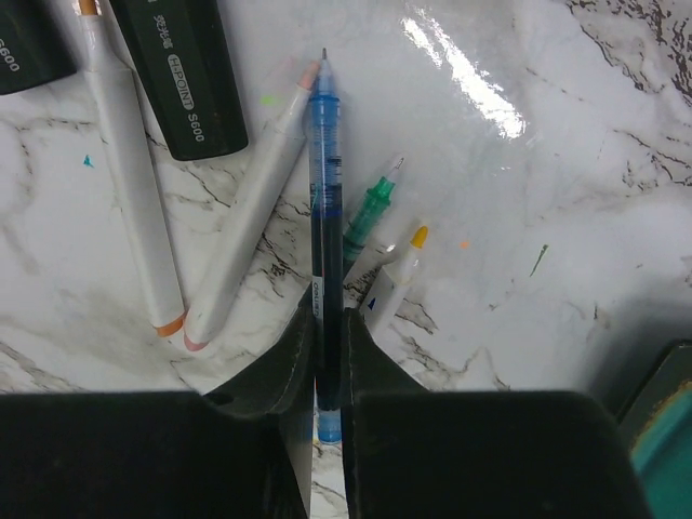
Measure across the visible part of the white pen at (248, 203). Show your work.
Physical size ≈ 1.2 cm
Opposite edges: (235, 198), (270, 213)
Apparent size = √((270 − 235)² + (213 − 198)²) = 38 px
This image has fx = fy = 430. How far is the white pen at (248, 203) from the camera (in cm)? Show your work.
Distance = focal length × physical size ÷ apparent size = 430 × 1.2 ÷ 38 = 13.6 cm
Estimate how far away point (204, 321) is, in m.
0.154
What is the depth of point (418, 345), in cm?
17.5
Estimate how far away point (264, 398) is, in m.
0.074
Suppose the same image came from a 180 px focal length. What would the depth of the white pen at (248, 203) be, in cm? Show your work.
Distance = focal length × physical size ÷ apparent size = 180 × 1.2 ÷ 38 = 5.7 cm
